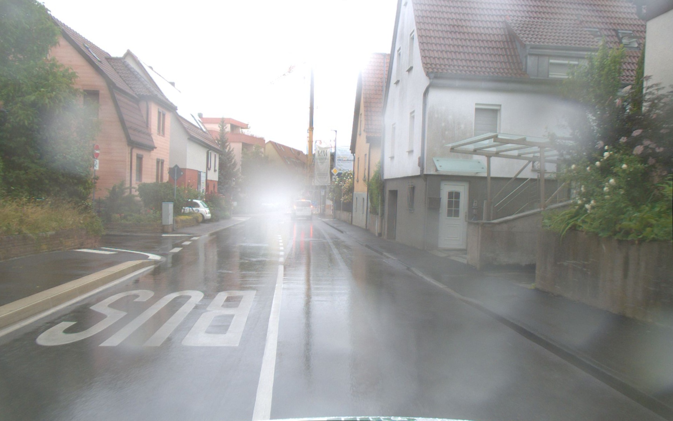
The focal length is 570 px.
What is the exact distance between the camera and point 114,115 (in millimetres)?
27591

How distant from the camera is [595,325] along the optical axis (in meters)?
6.68

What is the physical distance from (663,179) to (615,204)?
3.27 ft

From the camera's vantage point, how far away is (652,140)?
8.14 meters

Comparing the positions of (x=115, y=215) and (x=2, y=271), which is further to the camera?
(x=115, y=215)

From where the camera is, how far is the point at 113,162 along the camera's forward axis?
90.7ft

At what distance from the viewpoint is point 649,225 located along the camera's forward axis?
683 cm

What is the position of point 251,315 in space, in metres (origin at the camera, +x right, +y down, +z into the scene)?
(-1.23, 1.40, 7.65)

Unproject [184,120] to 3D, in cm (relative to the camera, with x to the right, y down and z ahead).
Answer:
(-1233, -644, 4438)

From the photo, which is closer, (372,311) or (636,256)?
(636,256)

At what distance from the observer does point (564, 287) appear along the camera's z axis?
8.90 meters

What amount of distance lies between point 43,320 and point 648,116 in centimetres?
899

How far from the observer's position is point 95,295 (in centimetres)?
935

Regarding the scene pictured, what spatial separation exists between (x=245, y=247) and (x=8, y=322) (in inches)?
2579

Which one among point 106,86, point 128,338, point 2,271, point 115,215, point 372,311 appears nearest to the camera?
point 128,338

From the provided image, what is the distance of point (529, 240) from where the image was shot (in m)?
12.8

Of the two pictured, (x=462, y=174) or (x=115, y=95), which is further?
(x=115, y=95)

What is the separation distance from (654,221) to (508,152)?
398 inches

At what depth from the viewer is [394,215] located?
83.0 ft

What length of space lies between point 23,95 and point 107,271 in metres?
7.24

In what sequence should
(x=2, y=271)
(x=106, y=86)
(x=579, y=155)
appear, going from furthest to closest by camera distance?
(x=106, y=86) → (x=2, y=271) → (x=579, y=155)

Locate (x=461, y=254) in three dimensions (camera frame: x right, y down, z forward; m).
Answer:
(3.40, 1.28, 16.10)

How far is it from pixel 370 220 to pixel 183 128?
1785 centimetres
